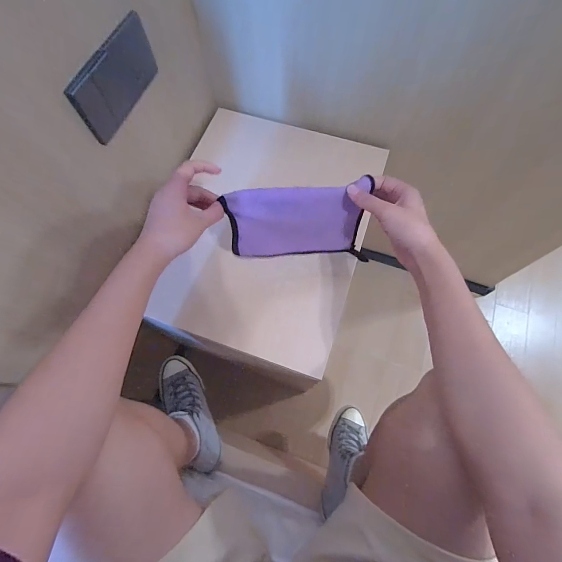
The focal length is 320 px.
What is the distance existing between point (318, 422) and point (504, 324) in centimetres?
70.7

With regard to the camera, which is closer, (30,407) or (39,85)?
(30,407)

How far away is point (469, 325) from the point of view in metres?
0.313

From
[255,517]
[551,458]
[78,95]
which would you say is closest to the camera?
[551,458]

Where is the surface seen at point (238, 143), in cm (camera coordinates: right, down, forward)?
(-9.1, -29.2, 68.2)

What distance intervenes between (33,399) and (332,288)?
44.2cm

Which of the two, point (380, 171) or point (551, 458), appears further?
point (380, 171)

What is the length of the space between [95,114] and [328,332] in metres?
0.477

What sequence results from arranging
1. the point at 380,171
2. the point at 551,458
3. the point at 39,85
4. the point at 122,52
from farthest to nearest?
the point at 380,171 > the point at 122,52 > the point at 39,85 > the point at 551,458

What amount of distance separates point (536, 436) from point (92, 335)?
1.233ft

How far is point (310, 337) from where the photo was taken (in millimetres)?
558

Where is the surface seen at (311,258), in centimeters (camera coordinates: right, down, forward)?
(5.7, -4.2, 59.5)

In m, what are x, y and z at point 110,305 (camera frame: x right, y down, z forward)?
(-0.159, 0.023, 0.300)

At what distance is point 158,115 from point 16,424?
0.509 m

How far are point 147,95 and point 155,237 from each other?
1.074ft

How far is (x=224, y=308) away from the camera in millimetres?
580

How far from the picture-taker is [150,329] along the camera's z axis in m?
0.732

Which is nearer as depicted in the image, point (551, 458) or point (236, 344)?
point (551, 458)

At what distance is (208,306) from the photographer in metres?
0.573

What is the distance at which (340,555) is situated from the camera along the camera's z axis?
1.276 ft

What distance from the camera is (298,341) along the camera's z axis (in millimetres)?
561

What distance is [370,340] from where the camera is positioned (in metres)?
1.081

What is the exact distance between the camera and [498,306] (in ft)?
3.570
